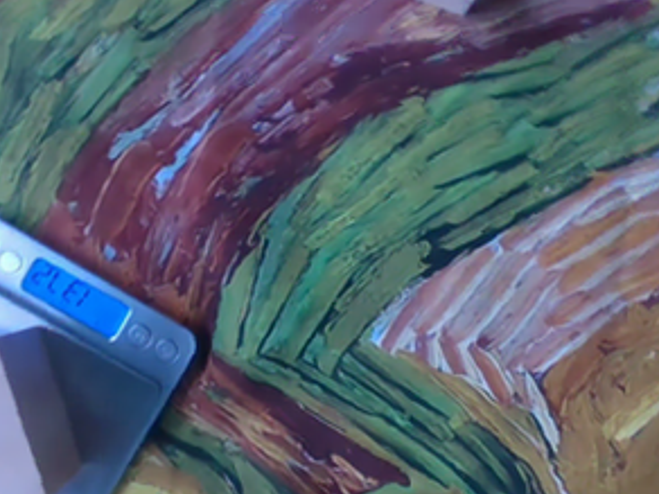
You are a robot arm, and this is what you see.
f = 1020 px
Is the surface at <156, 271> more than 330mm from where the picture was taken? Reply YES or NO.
YES
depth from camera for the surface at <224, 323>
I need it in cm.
about 42cm
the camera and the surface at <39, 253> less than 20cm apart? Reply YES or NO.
NO
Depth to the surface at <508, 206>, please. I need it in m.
about 0.43m
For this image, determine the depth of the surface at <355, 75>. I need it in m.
about 0.43m
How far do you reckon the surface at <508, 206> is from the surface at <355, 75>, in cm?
about 8cm
